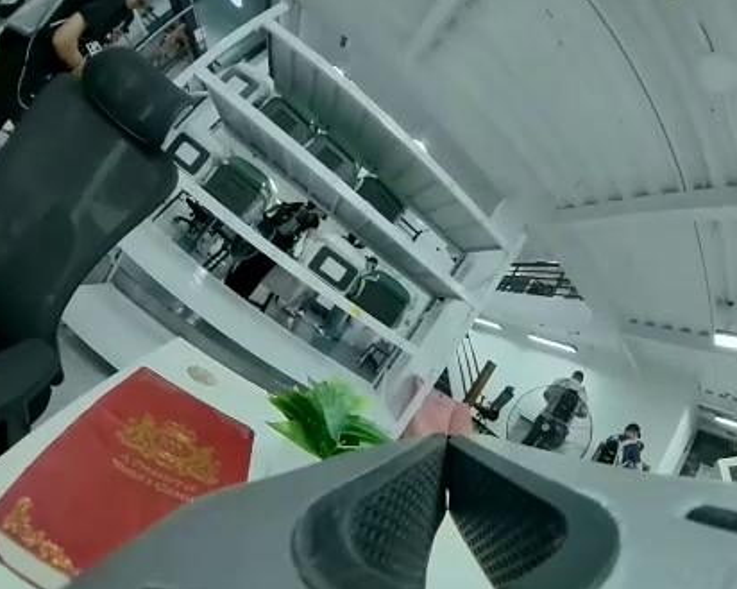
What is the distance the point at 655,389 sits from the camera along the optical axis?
2386mm

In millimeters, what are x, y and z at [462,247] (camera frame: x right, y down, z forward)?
(691, -358, 1922)

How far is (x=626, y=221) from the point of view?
4.511ft

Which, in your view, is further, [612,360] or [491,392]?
[491,392]

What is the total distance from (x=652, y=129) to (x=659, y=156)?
200 mm

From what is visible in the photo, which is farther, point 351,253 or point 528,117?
point 528,117

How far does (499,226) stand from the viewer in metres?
1.956

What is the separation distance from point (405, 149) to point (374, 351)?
11.390ft

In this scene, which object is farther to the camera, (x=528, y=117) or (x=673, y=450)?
(x=673, y=450)

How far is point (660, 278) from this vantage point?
62.79 inches

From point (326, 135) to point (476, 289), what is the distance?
122.8cm

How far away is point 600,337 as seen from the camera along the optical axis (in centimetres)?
334.7

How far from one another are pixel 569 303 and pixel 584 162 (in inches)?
110.98

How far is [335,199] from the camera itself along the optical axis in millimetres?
1423

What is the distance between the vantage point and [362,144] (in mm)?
1582

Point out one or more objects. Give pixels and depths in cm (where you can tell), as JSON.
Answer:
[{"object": "book", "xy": [115, 471]}, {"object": "plant", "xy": [326, 416], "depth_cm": 31.2}]

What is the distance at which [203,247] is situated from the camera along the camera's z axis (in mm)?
3926

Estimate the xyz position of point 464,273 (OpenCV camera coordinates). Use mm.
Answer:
(696, -164, 1897)
